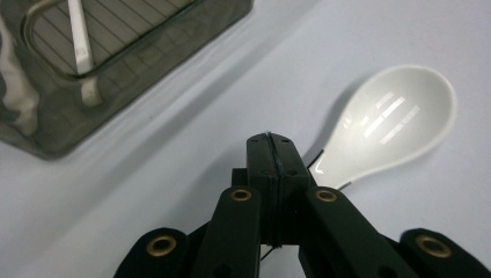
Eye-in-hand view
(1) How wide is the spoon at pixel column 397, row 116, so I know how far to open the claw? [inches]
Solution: approximately 1.8 in
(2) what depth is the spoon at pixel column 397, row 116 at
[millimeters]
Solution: approximately 125 mm
